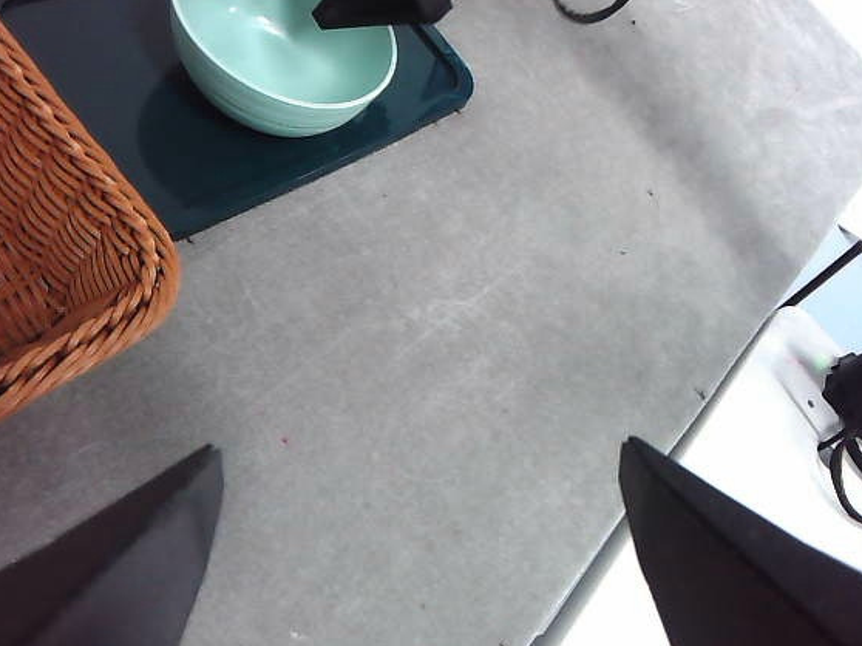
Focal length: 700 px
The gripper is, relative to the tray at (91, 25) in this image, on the right.
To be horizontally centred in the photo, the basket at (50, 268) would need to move right.
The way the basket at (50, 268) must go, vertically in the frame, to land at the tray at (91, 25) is up.
